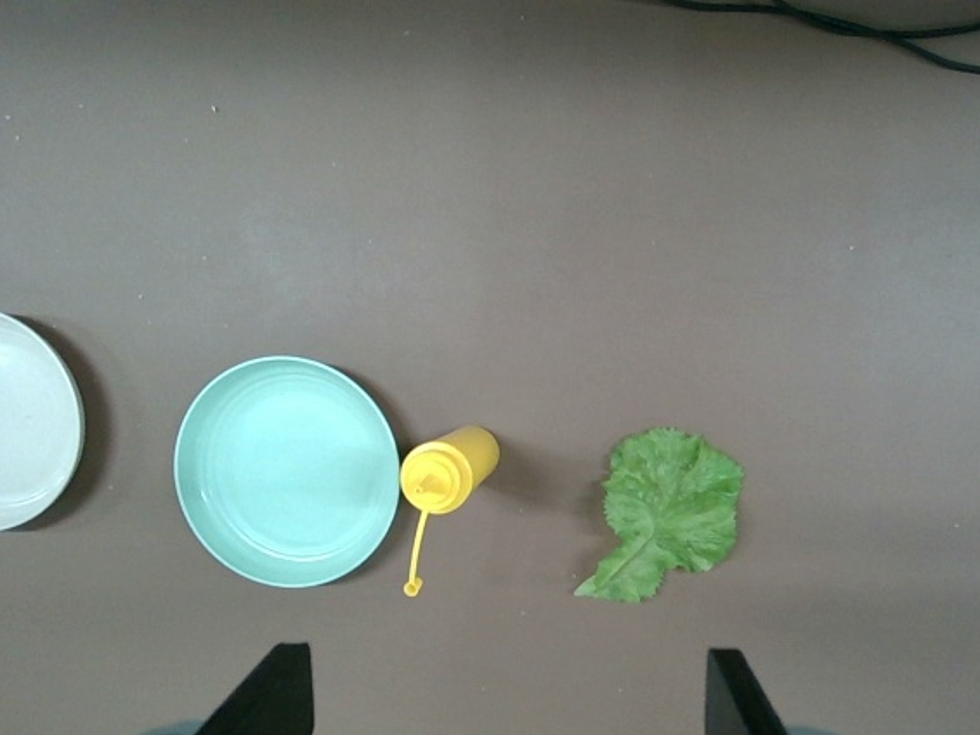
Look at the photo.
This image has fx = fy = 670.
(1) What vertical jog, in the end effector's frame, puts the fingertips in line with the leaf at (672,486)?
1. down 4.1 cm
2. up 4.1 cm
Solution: 1. down 4.1 cm
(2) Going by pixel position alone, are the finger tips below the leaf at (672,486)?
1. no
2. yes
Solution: 2. yes
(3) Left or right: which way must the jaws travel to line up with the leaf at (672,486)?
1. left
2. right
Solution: 2. right
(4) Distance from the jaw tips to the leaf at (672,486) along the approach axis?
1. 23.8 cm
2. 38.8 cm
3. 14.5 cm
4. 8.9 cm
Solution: 2. 38.8 cm
